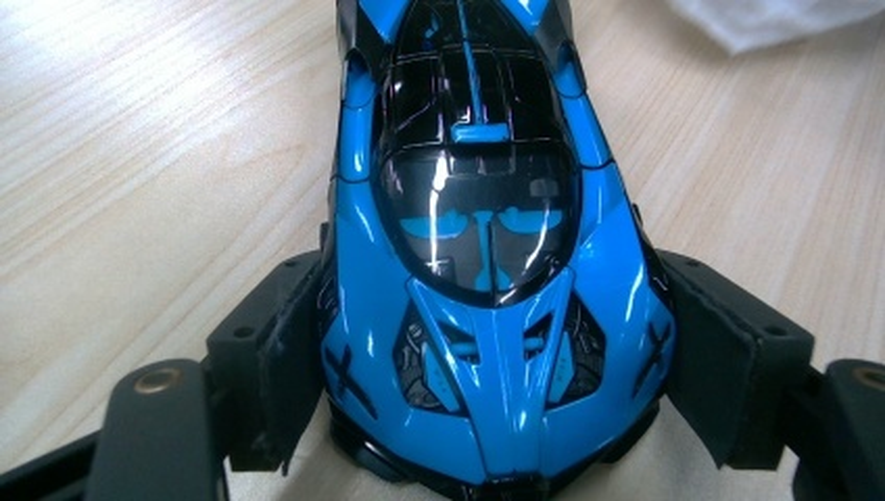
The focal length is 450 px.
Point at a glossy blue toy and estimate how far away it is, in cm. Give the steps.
Pixel: (499, 332)
Opposite edges: (324, 249), (652, 249)
Size in the image = 652 - 324 = 328 px
True size ≈ 5.8 cm
Depth = focal length * true size / size in the image = 450 * 5.8 / 328 = 8.0 cm
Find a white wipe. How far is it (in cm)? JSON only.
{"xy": [748, 26], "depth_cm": 14.8}
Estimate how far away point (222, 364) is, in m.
0.061
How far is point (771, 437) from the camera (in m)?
0.063
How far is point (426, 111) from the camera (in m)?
0.089
